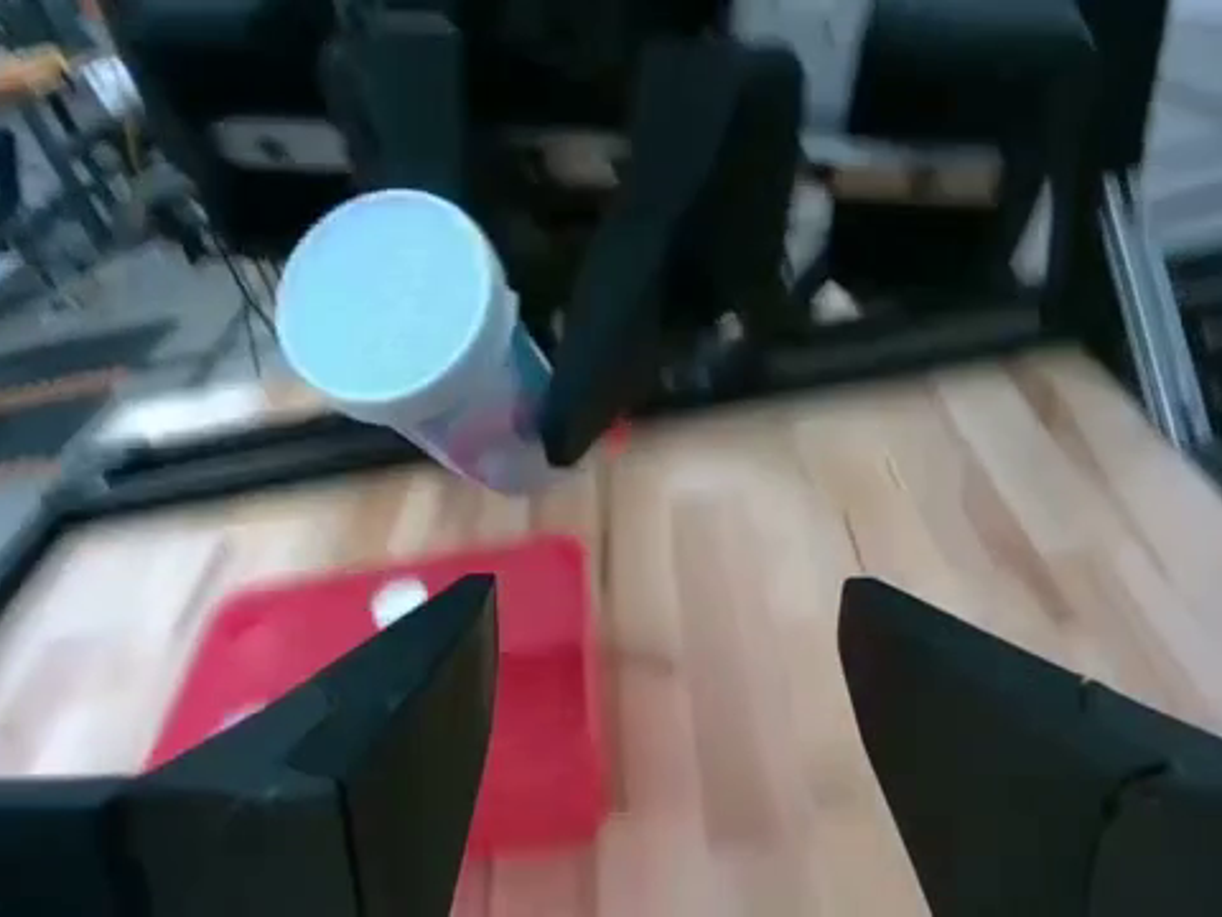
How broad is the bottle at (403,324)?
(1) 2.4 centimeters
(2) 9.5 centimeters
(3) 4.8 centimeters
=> 1
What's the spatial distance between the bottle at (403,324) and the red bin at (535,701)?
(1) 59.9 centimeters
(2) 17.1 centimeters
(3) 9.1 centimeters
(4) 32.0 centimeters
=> 4
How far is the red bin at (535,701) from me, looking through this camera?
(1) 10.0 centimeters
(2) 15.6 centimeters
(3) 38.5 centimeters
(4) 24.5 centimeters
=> 3
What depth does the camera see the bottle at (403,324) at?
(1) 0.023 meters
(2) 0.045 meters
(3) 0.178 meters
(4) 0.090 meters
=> 4
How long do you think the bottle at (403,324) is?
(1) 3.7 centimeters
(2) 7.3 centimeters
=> 1
